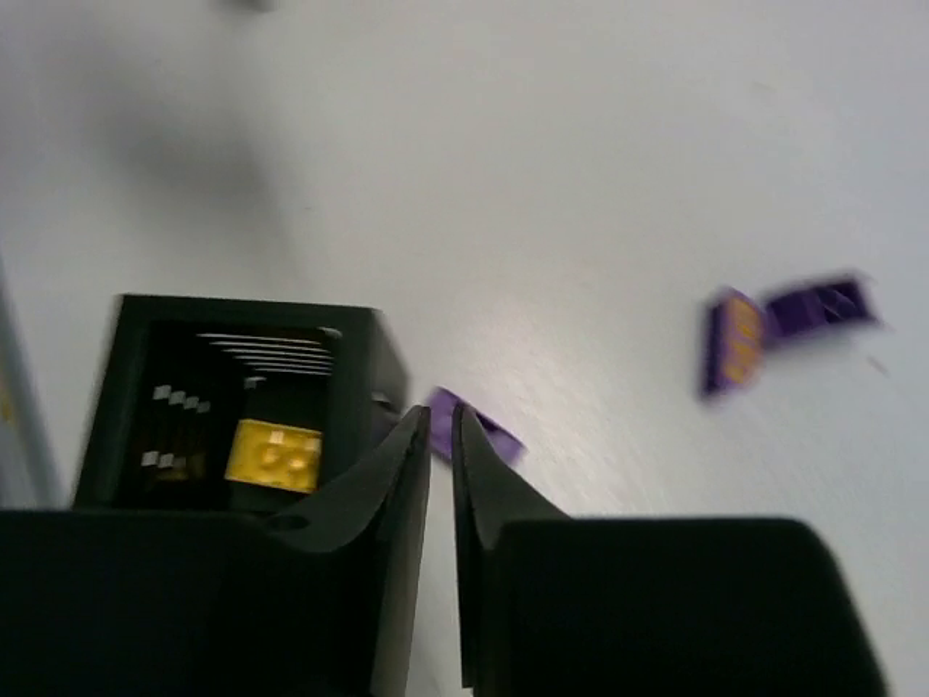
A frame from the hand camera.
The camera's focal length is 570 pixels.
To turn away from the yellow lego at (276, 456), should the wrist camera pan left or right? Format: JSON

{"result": "right"}

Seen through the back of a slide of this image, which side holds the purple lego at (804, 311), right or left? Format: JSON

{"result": "left"}

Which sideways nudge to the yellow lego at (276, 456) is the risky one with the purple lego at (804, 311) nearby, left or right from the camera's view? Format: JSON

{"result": "right"}

